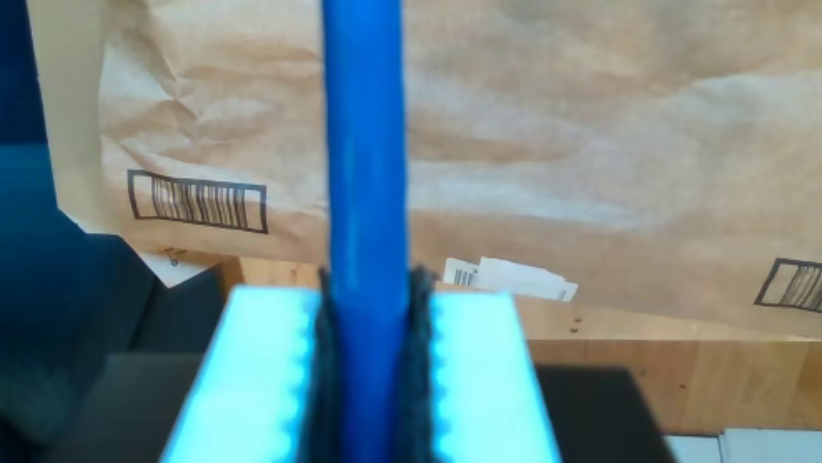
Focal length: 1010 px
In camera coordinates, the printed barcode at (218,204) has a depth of 560 millimetres.
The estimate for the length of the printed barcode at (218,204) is 73 millimetres.
